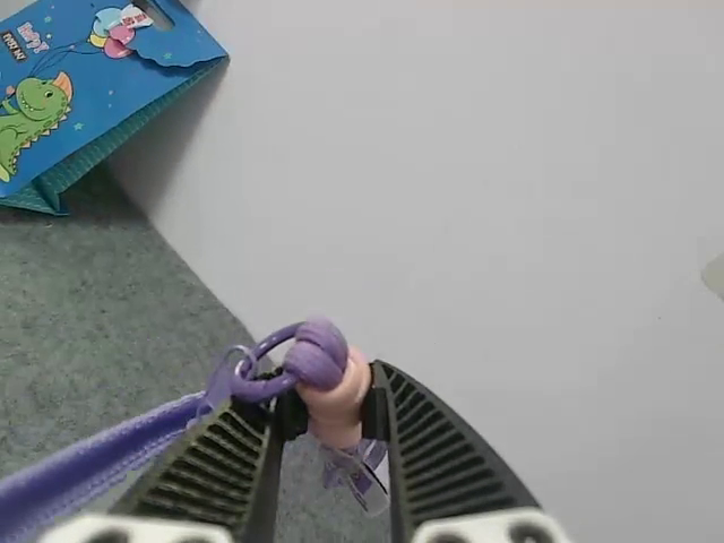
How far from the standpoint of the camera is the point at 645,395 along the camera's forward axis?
419mm

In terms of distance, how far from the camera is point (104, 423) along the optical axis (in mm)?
409

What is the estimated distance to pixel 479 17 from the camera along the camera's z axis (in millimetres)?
418

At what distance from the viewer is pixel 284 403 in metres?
0.116

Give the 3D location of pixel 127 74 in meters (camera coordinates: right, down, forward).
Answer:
(-0.228, -0.193, 0.514)

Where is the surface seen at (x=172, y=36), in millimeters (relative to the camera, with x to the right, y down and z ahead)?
(-186, -234, 522)

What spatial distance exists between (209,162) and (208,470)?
0.524 meters

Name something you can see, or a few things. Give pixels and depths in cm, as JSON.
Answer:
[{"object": "wall", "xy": [508, 170], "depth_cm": 43.3}, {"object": "blue bag", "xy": [79, 91], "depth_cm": 50.9}]

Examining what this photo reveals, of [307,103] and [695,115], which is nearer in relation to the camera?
[695,115]

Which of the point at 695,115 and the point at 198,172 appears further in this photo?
the point at 198,172

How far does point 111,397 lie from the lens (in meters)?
0.430

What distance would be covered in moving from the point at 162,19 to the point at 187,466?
550 mm

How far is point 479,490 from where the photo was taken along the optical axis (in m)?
0.086

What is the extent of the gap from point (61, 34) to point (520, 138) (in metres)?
0.464

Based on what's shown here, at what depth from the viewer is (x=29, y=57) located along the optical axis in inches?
20.28

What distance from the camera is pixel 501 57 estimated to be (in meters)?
0.418

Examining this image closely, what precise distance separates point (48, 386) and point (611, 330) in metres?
0.456
